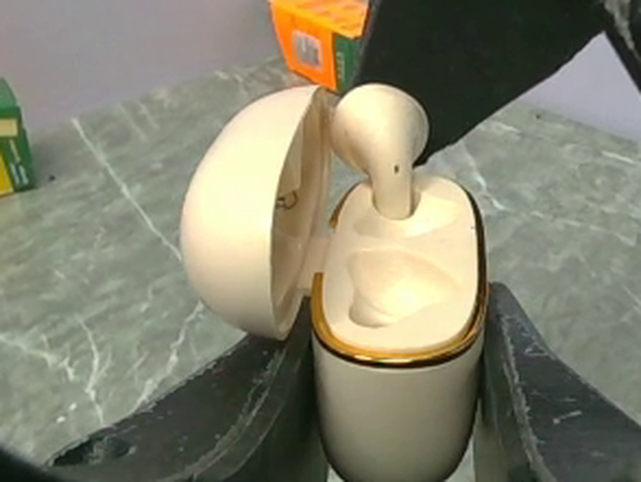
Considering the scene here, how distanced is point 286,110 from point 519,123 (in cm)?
70.3

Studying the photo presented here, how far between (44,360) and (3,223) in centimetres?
17.1

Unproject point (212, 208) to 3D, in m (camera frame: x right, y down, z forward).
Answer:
(-0.012, -0.004, 0.104)

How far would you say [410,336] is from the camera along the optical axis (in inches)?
4.08

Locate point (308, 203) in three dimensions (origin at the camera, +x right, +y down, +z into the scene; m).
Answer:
(-0.001, -0.005, 0.120)

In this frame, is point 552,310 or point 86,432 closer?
point 86,432

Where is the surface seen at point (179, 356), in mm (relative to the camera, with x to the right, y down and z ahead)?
(-82, 68, 532)

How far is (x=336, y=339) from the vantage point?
10.6cm

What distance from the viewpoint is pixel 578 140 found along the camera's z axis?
75.7 centimetres

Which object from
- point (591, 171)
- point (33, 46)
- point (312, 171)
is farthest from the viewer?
point (33, 46)

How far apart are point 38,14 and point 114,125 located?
11.4cm

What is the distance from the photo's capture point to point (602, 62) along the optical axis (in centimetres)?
78.9

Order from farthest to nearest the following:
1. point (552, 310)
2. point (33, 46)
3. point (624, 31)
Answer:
point (33, 46), point (552, 310), point (624, 31)

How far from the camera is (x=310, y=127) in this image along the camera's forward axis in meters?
0.13

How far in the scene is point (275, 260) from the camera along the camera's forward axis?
0.336ft

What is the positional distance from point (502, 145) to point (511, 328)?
2.154 ft

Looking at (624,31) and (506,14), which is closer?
(624,31)

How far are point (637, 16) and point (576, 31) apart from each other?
0.10 metres

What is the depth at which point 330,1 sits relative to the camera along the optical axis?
2.914ft

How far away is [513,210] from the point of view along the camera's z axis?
657 millimetres

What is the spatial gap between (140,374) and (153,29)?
0.43 m

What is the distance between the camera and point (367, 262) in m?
0.12

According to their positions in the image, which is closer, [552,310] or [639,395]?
[639,395]
